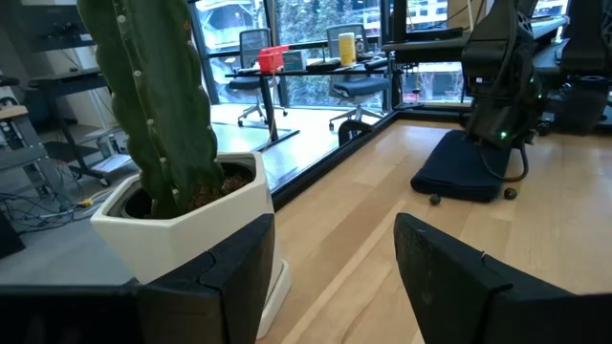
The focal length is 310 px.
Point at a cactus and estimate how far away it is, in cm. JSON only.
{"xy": [139, 29], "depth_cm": 19.3}
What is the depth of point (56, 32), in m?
2.70
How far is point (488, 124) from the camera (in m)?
0.42
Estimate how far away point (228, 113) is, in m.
3.99
